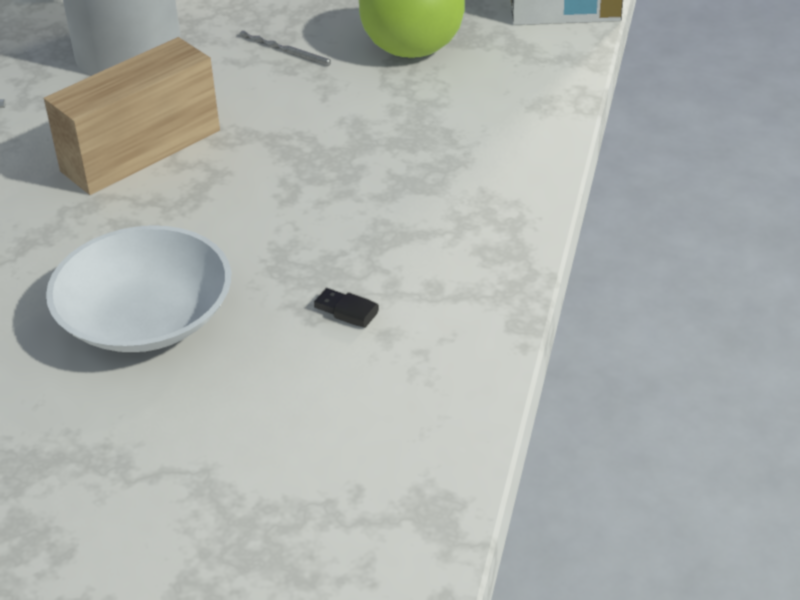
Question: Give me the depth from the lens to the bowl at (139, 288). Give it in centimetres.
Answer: Around 72.1 cm.

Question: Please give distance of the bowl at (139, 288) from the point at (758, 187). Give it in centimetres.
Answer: Around 128.2 cm.

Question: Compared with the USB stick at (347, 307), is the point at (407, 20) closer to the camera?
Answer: No.

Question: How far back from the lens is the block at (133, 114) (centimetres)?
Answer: Around 77.9 cm.

